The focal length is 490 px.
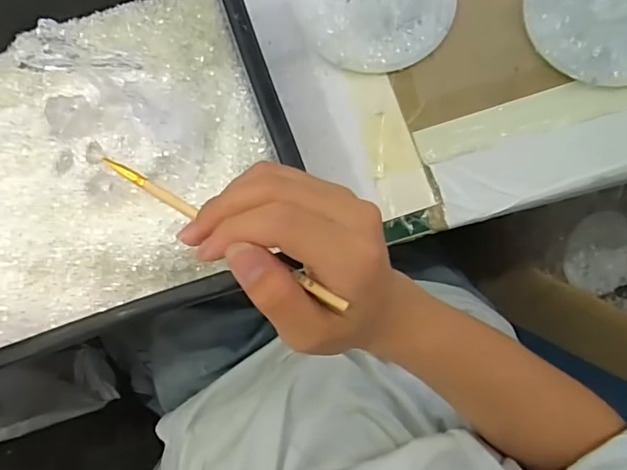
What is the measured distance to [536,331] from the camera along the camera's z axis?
83.9cm

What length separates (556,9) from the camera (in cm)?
41.1

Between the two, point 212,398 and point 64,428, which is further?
point 64,428

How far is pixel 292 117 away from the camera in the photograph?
0.412 meters

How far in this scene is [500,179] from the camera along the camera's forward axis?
39.6 centimetres

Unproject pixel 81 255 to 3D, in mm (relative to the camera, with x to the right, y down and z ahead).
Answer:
(-171, 15, 353)

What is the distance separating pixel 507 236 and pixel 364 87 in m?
0.454

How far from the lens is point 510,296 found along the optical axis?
810 millimetres

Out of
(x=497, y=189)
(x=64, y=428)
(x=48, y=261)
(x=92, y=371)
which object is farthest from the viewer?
(x=92, y=371)

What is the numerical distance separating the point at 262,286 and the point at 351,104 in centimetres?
24.3

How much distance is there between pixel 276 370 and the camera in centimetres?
45.1

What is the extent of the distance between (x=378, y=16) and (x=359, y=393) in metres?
0.320

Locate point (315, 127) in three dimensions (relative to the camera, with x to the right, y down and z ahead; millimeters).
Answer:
(0, -90, 412)

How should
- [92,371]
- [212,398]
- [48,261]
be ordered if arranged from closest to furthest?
[48,261] < [212,398] < [92,371]

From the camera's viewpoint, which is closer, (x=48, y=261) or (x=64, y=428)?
(x=48, y=261)

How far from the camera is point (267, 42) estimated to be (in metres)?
0.422

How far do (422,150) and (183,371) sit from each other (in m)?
0.301

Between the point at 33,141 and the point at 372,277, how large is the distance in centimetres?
30.1

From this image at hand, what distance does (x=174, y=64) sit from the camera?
399 millimetres

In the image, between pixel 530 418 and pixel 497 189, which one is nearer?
pixel 530 418

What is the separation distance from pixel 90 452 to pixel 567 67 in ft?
2.690

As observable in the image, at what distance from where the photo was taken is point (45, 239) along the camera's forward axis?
1.162 feet

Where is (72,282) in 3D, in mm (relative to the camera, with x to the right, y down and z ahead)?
(-179, 35, 355)
